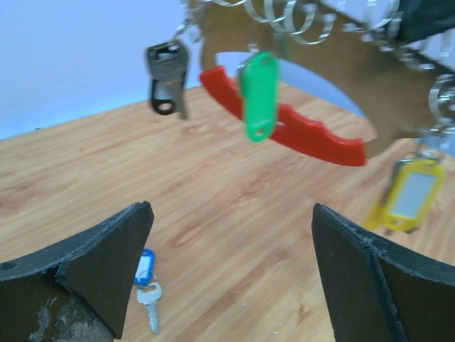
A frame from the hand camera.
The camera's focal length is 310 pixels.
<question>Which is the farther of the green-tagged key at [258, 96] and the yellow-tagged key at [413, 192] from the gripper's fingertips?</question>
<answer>yellow-tagged key</answer>
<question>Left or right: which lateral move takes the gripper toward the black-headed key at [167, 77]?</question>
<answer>left</answer>
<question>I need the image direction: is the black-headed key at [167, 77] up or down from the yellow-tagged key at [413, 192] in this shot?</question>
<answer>up</answer>
